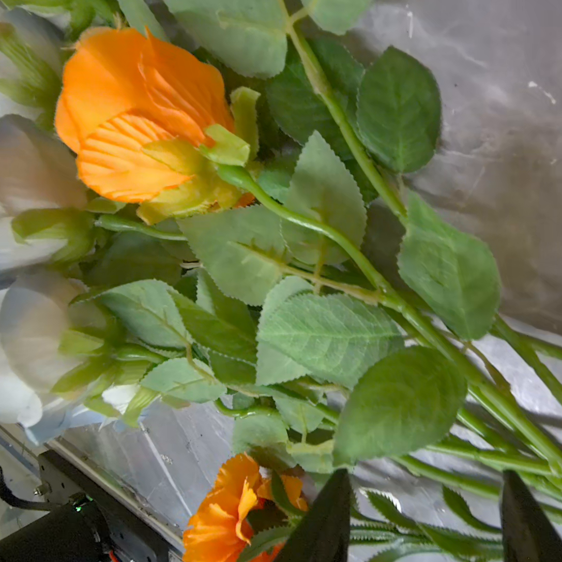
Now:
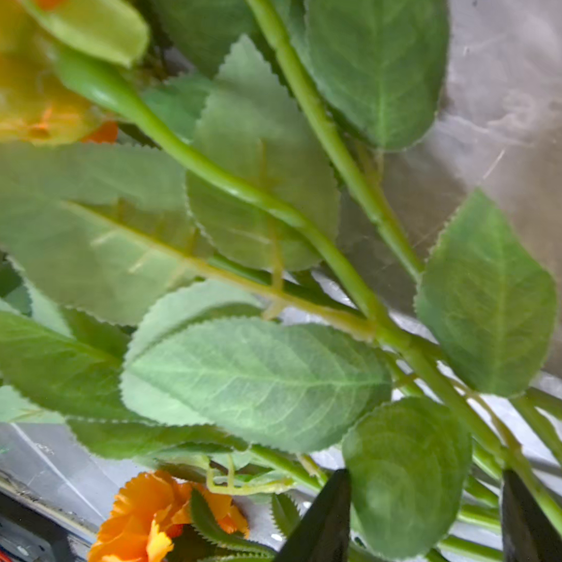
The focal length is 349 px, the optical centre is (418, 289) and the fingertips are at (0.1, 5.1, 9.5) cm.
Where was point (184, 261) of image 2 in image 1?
[279, 266]
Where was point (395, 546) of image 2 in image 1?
[402, 444]
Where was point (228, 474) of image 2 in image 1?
[302, 439]
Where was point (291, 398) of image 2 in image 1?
[341, 348]
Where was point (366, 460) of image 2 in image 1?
[384, 383]
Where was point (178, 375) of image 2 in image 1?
[282, 337]
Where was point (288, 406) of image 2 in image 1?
[340, 353]
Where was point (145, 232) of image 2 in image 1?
[264, 253]
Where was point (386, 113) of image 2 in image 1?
[403, 152]
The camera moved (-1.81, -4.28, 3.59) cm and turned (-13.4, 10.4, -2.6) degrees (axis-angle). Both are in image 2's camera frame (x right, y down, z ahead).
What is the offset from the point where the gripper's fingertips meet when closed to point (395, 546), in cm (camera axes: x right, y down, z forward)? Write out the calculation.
Match in image 1: (402, 444)
Lens distortion: small
With the camera's turn undone = (402, 444) rotated by (13.4, -10.4, 2.6) degrees = (336, 354)
Shift in y = 354 − 546 = -192 px
Pixels from centre = 354 − 289 = 65 px
Depth = (focal length × move down − pixels from centre × move ahead) ÷ shift = (349 × (-4.28) − 65 × 3.59) ÷ (-192) = (-1493.72 − 233.35) ÷ (-192) = -1727.07 ÷ (-192) = 9.0 cm
Right of the camera ≈ -0.6 cm
Down from the camera ≈ 6.2 cm
From the fingertips = (right, down, depth) − fingertips = (-0.6, 6.2, 9.0) − (0.1, 5.1, 9.5) = (-0.7, 1.1, -0.5) cm
Between the fingers? yes
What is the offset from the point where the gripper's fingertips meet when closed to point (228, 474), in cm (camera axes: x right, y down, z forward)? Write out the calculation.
Match in image 1: (302, 439)
Lens distortion: small
With the camera's turn undone = (302, 439) rotated by (13.4, -10.4, 2.6) degrees = (232, 351)
Shift in y = 351 − 474 = -123 px
Pixels from centre = 351 − 289 = 62 px
Depth = (focal length × move down − pixels from centre × move ahead) ÷ shift = (349 × (-4.28) − 62 × 3.59) ÷ (-123) = (-1493.72 − 222.58) ÷ (-123) = -1716.3 ÷ (-123) = 14.0 cm
Right of the camera ≈ -7.7 cm
Down from the camera ≈ 6.9 cm
From the fingertips = (right, down, depth) − fingertips = (-7.7, 6.9, 14.0) − (0.1, 5.1, 9.5) = (-7.8, 1.8, 4.5) cm
Between the fingers? no
